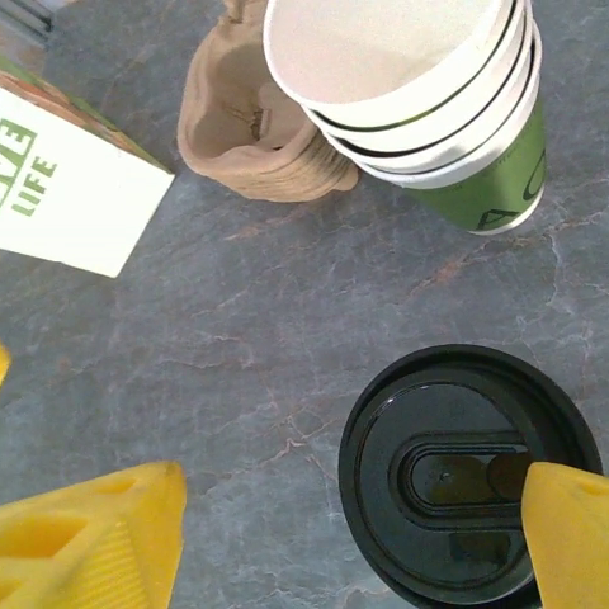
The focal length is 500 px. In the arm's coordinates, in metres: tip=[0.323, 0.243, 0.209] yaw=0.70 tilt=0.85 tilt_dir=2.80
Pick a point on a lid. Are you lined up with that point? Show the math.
Lid: at (445, 432)
Going straight down, the gripper lands at: (467, 464)
Gap right in the picture: about -0.006 m
Gap up in the picture: about 0.010 m
Picture right, in the arm's axes = (cos(yaw), sin(yaw)) = (cos(0.70), sin(0.70)) = (0.765, 0.644)
Picture up, in the arm's axes = (-sin(yaw), cos(yaw)) = (-0.644, 0.765)
Move = gap right * picture right + gap up * picture up = -0.006 * (0.765, 0.644) + 0.010 * (-0.644, 0.765) = (-0.011, 0.004) m
Target = tip + move = (0.323, 0.243) + (-0.011, 0.004) = (0.312, 0.247) m
Length of the move = sqrt((-0.011)^2 + 0.004^2) = 0.012 m
Lined up (within 0.02 m)? 0.012 < 0.02, so yes
